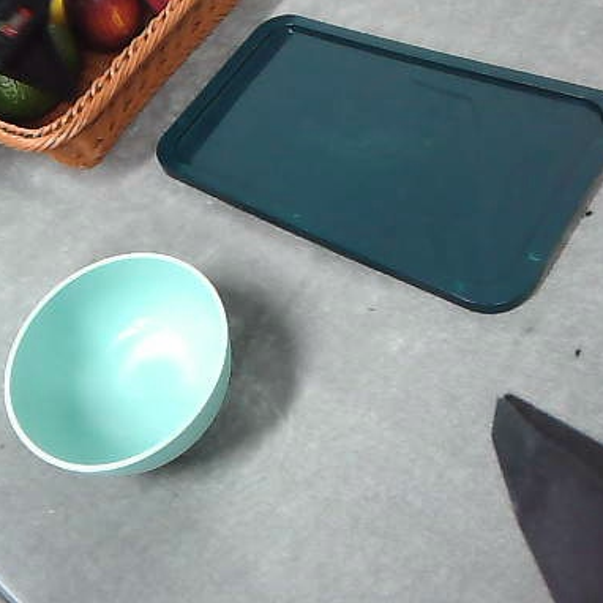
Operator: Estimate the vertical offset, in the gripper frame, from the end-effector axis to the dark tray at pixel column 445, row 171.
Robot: Down 40 millimeters
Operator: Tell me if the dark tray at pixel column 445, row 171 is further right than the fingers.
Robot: Yes
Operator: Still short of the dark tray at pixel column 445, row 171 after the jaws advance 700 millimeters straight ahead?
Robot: No
